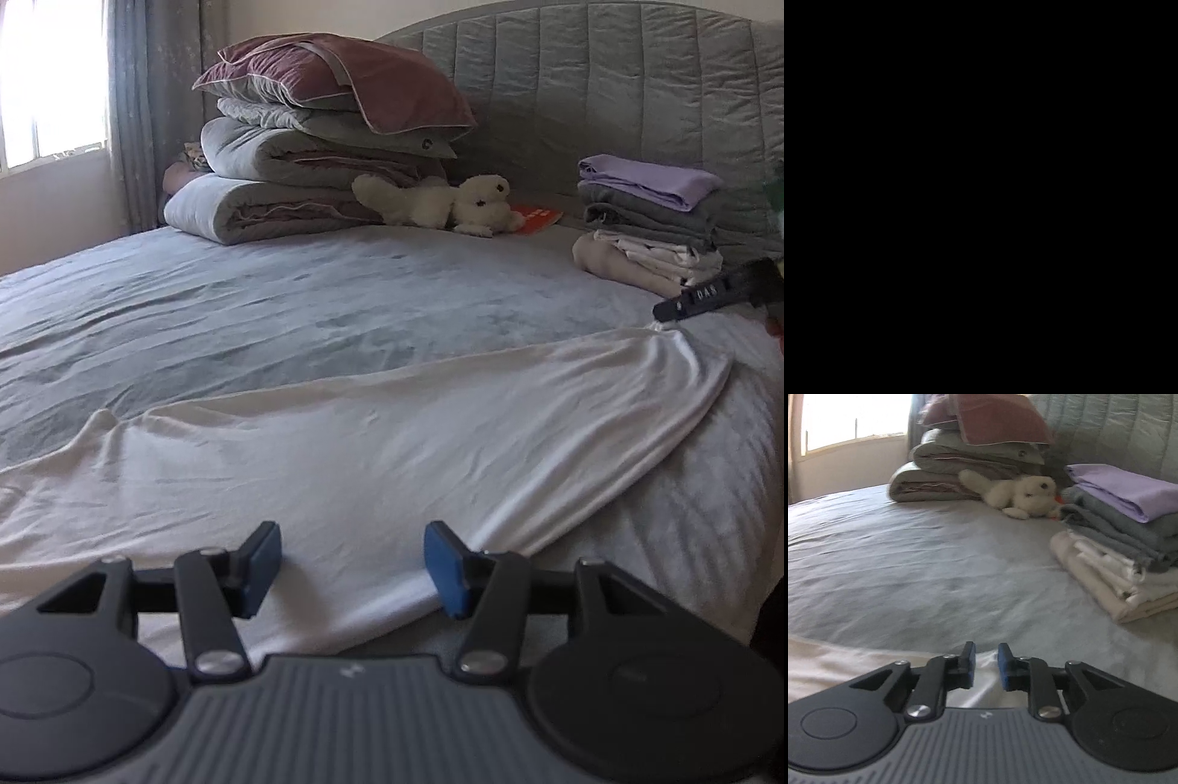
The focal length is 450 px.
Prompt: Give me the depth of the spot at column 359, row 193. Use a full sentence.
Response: The spot at column 359, row 193 lies at roughly 0.856 m from the camera.

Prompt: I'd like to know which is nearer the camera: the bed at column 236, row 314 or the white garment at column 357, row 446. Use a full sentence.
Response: In this photo, of the bed at column 236, row 314 and the white garment at column 357, row 446, the one closer to the camera is the white garment.

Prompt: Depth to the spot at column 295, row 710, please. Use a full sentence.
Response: The spot at column 295, row 710 sits 0.046 m from the camera.

